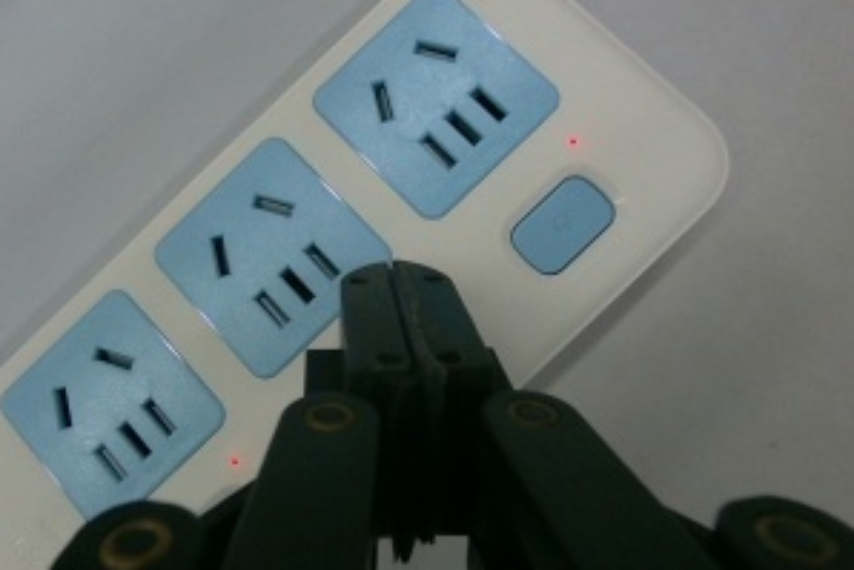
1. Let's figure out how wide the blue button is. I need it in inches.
0.4 inches
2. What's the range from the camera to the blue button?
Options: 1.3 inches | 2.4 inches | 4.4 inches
4.4 inches
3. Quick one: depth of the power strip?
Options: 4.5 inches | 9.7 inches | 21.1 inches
4.5 inches
